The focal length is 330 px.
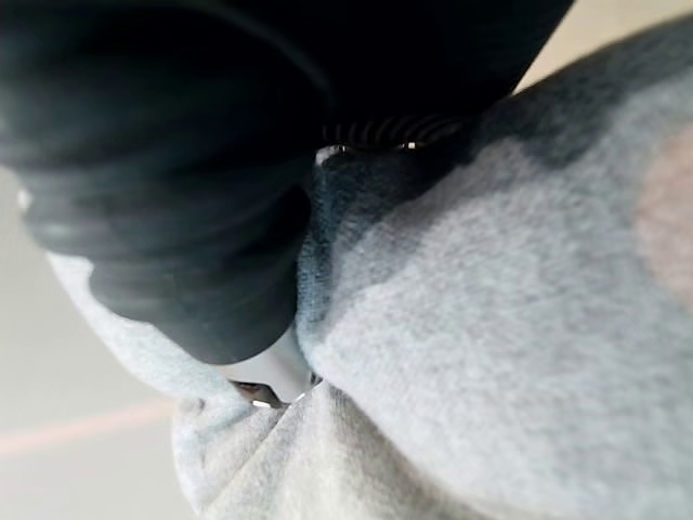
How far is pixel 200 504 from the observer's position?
0.131 meters

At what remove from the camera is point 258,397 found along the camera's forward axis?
93 millimetres

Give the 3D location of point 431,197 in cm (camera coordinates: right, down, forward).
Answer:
(1.9, -1.6, 6.8)

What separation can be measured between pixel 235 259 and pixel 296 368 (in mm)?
42

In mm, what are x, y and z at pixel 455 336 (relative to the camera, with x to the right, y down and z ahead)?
(21, 12, 60)

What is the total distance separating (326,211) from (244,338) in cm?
3.5

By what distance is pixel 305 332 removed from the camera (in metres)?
0.081

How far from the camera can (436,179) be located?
0.068 m

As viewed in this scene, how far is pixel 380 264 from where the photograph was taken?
0.071 metres

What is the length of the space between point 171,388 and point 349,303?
0.260 ft

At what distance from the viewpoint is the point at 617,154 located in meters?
0.047

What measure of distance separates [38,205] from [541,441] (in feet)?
0.264

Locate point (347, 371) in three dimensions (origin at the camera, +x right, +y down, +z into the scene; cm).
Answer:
(0.2, 2.4, 7.9)

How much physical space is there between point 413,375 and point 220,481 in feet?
0.334

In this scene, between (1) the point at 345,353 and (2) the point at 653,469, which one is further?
(1) the point at 345,353

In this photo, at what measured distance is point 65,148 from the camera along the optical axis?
0.039m

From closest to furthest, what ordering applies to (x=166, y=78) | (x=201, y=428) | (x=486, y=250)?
(x=166, y=78), (x=486, y=250), (x=201, y=428)

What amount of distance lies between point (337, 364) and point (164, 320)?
40 millimetres

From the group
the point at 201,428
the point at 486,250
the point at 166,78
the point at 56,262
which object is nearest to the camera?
the point at 166,78

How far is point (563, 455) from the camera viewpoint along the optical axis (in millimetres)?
47

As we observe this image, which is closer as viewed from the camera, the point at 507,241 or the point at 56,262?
the point at 507,241

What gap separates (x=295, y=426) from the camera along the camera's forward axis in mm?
103

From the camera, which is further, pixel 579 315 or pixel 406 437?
pixel 406 437
